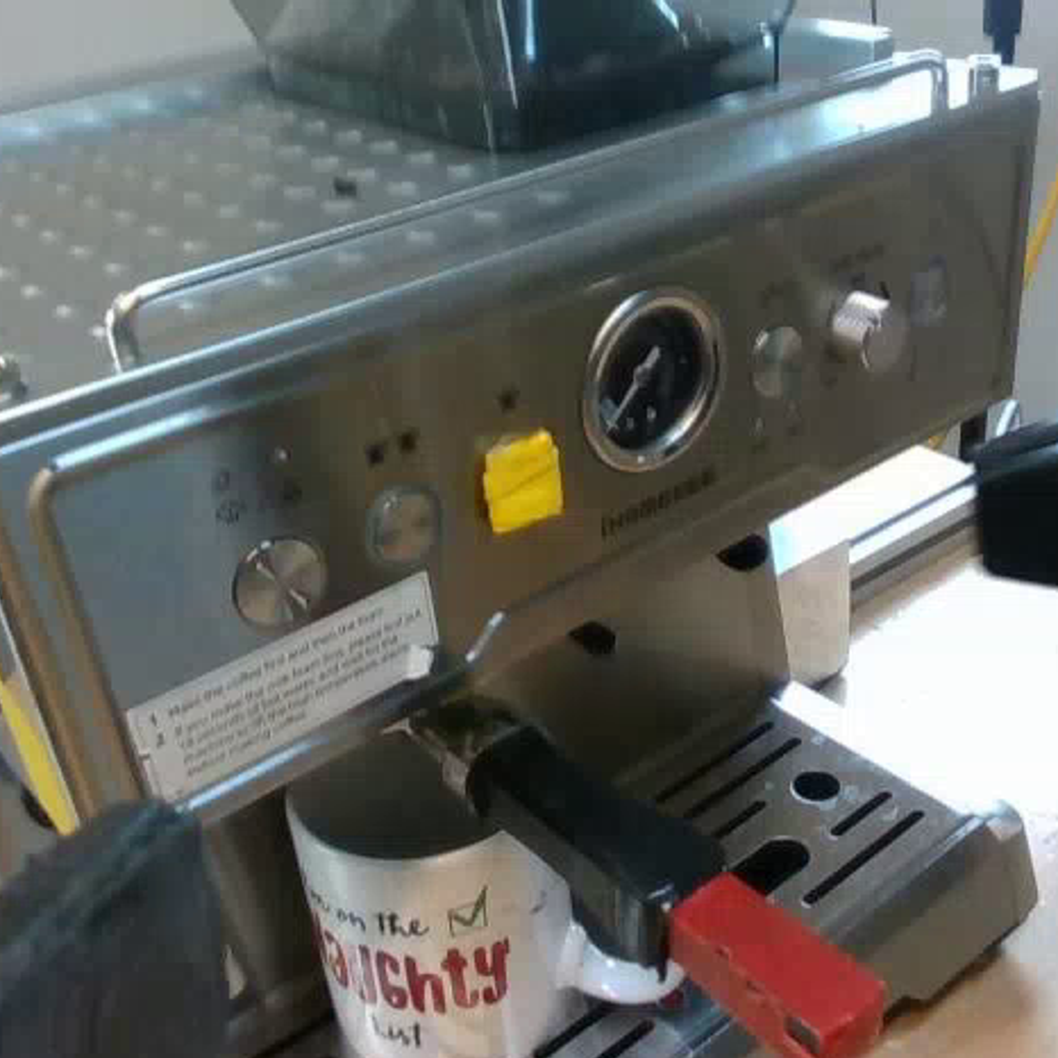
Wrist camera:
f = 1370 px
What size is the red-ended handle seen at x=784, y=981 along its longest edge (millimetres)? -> 49 millimetres
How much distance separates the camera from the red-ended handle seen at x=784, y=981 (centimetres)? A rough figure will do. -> 28 centimetres
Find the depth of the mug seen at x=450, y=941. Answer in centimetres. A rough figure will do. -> 40 centimetres
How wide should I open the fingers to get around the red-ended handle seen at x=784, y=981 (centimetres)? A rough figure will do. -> 2 centimetres
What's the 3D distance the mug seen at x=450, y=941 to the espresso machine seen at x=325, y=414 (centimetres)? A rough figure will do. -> 19 centimetres
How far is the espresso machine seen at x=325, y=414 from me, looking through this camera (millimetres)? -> 268 millimetres
